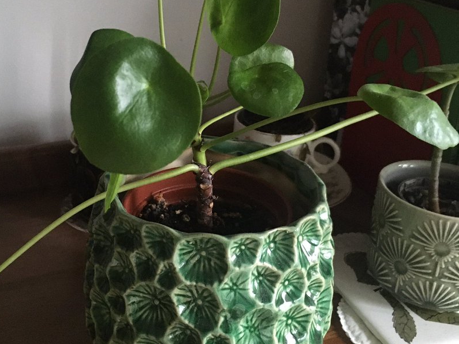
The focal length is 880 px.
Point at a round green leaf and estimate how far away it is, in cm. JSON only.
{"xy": [134, 108], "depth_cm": 42.5}
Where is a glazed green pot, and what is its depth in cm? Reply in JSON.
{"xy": [212, 310], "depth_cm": 50.3}
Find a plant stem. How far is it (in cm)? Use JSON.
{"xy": [78, 210], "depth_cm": 50.0}
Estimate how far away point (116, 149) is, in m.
0.421
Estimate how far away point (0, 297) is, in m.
0.681
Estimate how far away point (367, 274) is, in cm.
71.0
